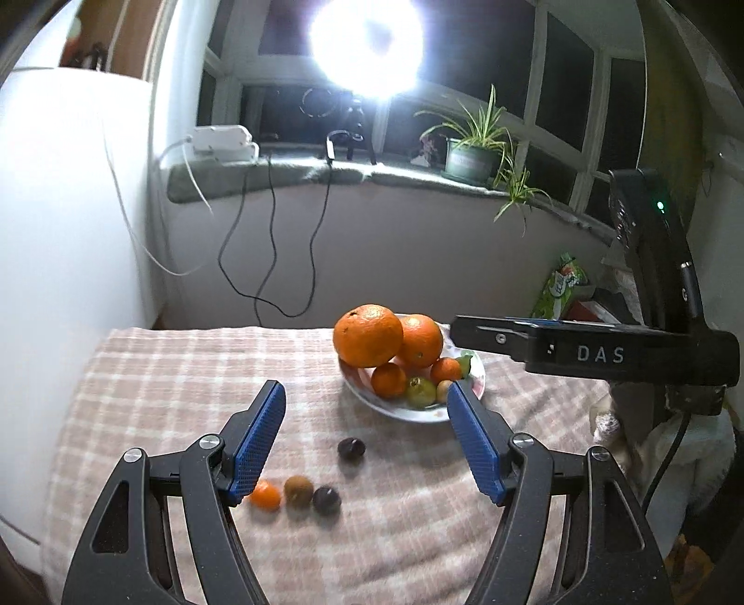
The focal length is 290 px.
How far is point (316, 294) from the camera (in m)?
0.694
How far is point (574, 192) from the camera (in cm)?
159.3
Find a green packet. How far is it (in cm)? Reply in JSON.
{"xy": [556, 292], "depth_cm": 85.0}
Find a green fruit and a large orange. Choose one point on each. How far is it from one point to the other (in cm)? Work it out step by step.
Green fruit: at (422, 391), depth ≈ 28.9 cm
Large orange: at (368, 337), depth ≈ 27.6 cm
Gap in the image plane ≈ 8.3 cm
Depth gap = 28.9 - 27.6 = 1.3 cm
Straight-line distance = √(gap in the image plane² + depth gap²) = √(8.3² + 1.3²) = 8.4 cm
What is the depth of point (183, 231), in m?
0.512
